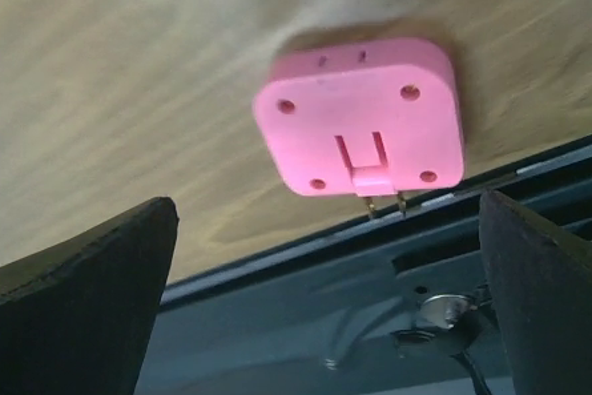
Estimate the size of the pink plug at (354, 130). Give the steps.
True span ≈ 6.6 cm
Edge pixels: (266, 143), (458, 115)
Span in the image = sqrt((458 - 266)^2 + (143 - 115)^2) = 194 px
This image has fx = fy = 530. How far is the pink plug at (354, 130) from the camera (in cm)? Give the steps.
Depth = focal length * true span / span in the image = 530 * 6.6 / 194 = 18.0 cm
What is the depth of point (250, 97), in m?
0.19
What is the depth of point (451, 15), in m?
0.16
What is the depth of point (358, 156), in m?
0.18
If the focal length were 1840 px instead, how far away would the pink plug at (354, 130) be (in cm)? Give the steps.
Depth = focal length * true span / span in the image = 1840 * 6.6 / 194 = 62.6 cm
